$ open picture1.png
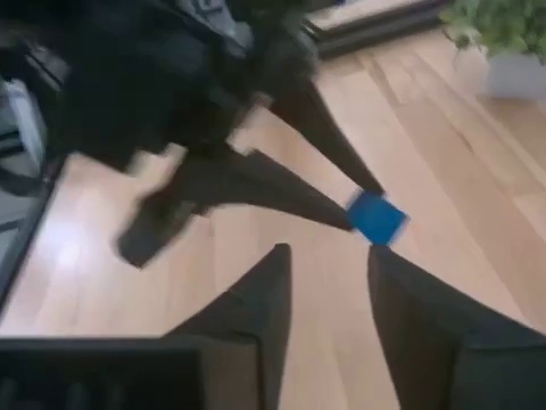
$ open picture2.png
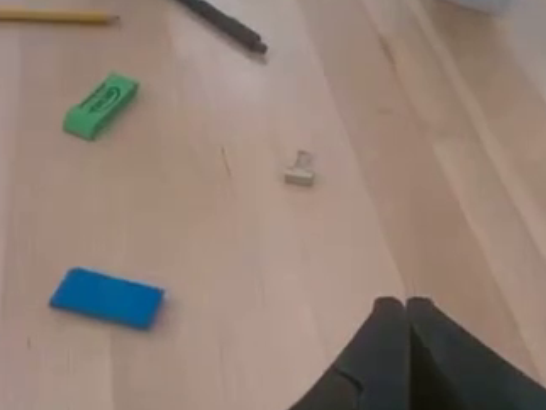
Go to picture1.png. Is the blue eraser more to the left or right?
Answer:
Right.
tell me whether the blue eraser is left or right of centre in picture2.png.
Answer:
Left.
